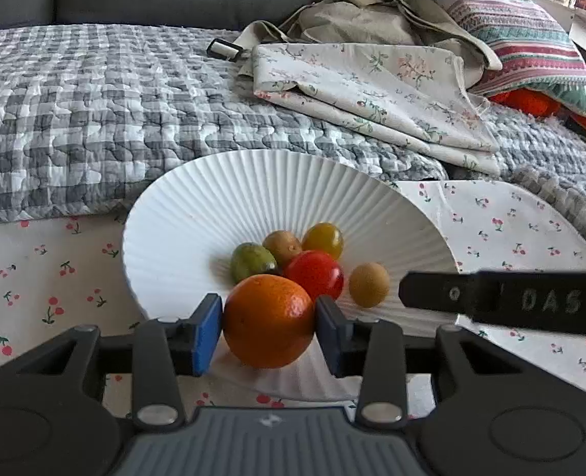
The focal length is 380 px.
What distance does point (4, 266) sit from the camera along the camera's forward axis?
0.683ft

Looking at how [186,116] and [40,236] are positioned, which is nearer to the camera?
[40,236]

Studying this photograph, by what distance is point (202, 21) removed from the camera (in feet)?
2.079

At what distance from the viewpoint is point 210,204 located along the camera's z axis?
0.879ft

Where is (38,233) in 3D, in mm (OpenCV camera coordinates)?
(-187, 0, 236)

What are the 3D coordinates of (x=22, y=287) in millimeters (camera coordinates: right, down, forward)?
(-175, 35, 202)

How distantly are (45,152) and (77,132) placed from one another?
3.1cm

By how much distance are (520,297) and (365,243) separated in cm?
17.9

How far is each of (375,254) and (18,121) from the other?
30.6 cm

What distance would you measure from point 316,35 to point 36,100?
0.442 metres

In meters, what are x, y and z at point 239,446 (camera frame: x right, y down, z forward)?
(-0.008, 0.034, 0.055)

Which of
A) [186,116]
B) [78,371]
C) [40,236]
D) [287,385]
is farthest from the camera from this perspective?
[186,116]

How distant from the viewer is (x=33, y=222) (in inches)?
9.43

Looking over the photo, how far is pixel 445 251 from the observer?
0.254m

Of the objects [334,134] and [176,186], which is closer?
[176,186]

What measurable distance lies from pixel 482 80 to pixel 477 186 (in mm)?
277

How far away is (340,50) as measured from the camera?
48.9 cm

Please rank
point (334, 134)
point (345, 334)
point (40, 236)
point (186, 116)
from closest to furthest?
point (345, 334), point (40, 236), point (186, 116), point (334, 134)

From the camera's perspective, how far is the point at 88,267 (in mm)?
228

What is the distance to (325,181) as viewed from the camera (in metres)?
0.309

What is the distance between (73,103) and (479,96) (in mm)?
532

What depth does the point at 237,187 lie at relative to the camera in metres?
0.287
